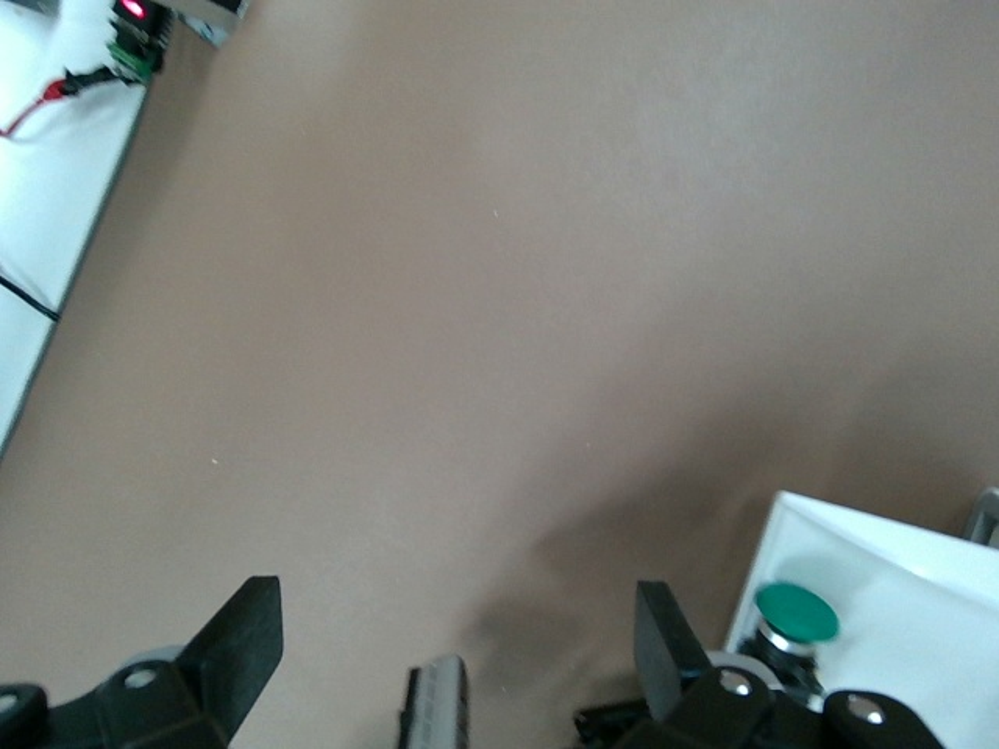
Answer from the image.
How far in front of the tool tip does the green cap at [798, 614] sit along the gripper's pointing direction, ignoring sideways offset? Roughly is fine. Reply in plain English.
Around 130 mm to go.

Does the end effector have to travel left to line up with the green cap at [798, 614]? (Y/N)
N.

